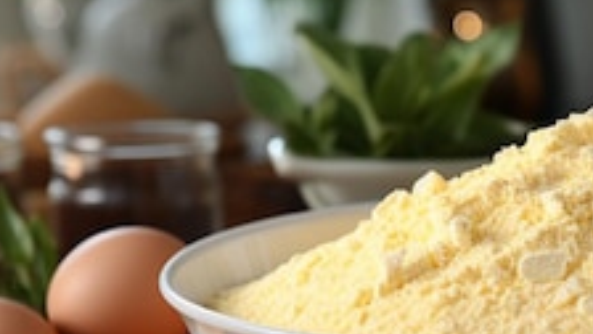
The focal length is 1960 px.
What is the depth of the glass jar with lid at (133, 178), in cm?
124.8
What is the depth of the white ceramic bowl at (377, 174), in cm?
118.4
